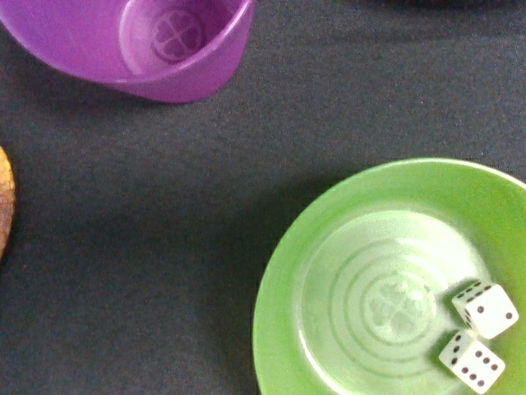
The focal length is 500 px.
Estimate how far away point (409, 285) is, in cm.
21.1
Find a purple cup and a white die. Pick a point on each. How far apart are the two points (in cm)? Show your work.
Purple cup: pixel (170, 51), depth ≈ 21.2 cm
White die: pixel (485, 306), depth ≈ 20.2 cm
Gap in the image plane ≈ 16.6 cm
Depth gap = 21.2 - 20.2 = 1.0 cm
Distance = √(gap in the image plane² + depth gap²) = √(16.6² + 1.0²) = 16.6 cm
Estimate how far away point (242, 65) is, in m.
0.21
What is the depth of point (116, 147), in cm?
21.5
